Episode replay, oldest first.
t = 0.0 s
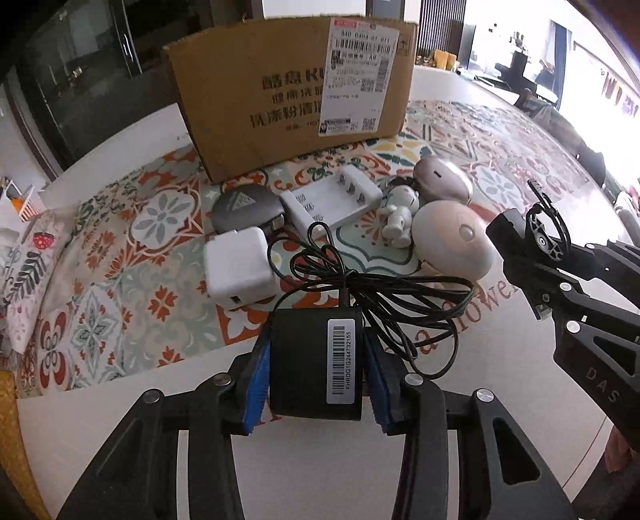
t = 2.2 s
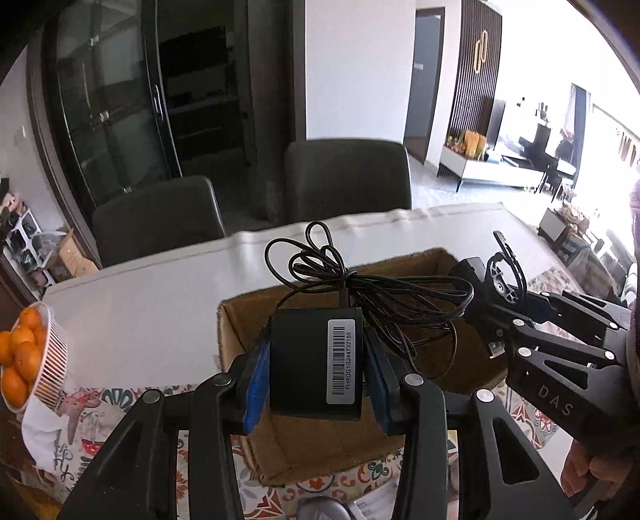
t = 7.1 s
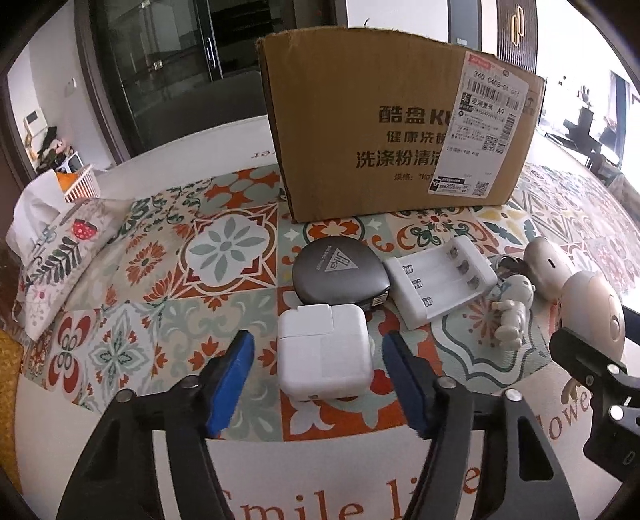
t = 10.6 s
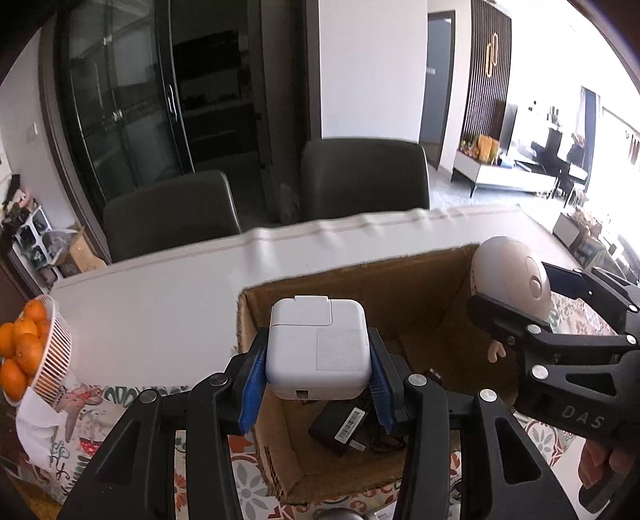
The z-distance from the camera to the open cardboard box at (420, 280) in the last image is 23.0 centimetres.
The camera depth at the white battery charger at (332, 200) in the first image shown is 20.1 centimetres.
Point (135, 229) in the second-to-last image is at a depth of 24.6 centimetres.
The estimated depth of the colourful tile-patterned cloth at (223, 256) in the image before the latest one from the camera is 19.6 centimetres.
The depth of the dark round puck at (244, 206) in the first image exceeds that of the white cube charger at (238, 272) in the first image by 2.9 centimetres.
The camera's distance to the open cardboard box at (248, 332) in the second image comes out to 23.7 centimetres.
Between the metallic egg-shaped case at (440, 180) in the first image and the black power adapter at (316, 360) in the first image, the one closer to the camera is the black power adapter.
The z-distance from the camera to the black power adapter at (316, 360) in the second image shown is 10.2 centimetres.
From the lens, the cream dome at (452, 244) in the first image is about 14.3 centimetres away.
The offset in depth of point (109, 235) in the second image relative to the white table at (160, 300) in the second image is 6.5 centimetres.
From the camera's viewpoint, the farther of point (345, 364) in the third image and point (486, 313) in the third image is point (486, 313) in the third image.
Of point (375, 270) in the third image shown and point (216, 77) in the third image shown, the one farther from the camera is point (216, 77) in the third image shown.
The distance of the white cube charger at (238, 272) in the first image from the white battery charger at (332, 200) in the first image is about 10.2 centimetres.
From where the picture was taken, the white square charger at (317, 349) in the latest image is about 9.8 centimetres away.
